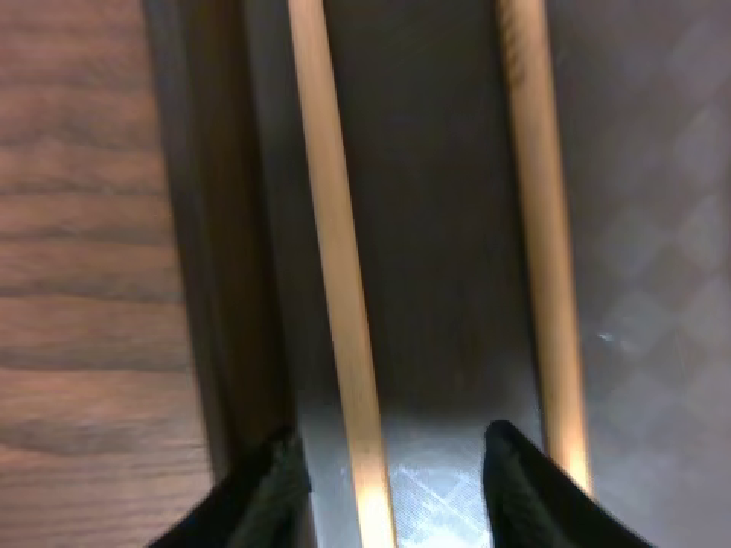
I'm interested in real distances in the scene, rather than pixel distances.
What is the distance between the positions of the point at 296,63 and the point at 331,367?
0.062m

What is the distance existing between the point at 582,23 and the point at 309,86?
5.5 cm

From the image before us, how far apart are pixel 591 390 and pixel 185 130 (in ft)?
0.327

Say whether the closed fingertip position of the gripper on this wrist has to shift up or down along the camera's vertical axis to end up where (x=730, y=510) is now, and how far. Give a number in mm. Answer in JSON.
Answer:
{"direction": "down", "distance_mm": 18}

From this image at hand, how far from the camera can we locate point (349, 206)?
0.100m

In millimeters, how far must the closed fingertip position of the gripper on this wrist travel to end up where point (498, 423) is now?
24

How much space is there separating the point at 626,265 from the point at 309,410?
0.237ft

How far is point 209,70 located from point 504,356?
0.272ft

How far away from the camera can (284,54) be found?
3.86 inches

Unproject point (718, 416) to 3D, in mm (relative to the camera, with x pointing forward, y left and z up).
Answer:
(102, -75, -30)

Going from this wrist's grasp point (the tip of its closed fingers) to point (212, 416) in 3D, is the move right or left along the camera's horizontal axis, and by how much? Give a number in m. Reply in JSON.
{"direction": "left", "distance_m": 0.035}

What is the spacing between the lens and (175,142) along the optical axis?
10.1 centimetres

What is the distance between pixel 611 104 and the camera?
96mm

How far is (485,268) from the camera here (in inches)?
3.96

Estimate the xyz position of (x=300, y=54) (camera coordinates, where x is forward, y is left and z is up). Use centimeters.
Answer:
(9.6, 1.2, 4.3)

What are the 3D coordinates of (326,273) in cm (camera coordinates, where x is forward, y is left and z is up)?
(10.1, 0.8, 0.0)

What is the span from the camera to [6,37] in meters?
0.103

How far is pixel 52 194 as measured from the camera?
106mm

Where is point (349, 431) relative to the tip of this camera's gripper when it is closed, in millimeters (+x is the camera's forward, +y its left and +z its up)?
(10, 6, 1)

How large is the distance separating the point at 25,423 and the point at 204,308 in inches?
1.96

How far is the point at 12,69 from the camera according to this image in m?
0.104

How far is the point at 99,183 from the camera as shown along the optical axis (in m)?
0.105
